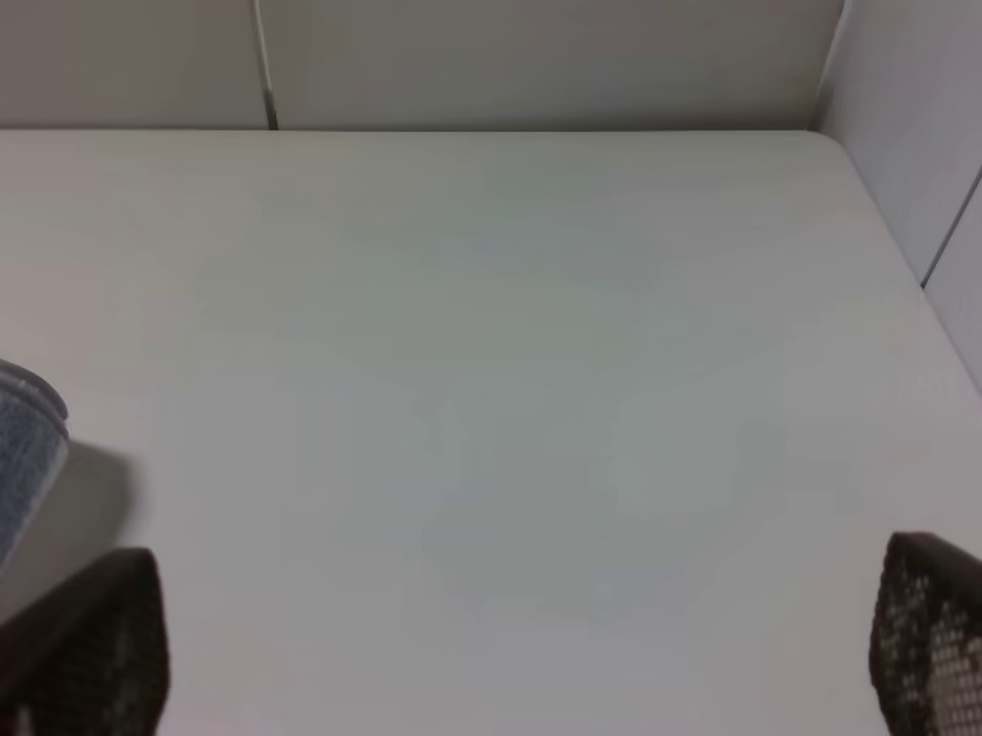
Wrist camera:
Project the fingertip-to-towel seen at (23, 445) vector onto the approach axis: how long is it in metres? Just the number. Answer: 0.246
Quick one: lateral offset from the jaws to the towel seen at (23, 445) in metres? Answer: left: 0.186
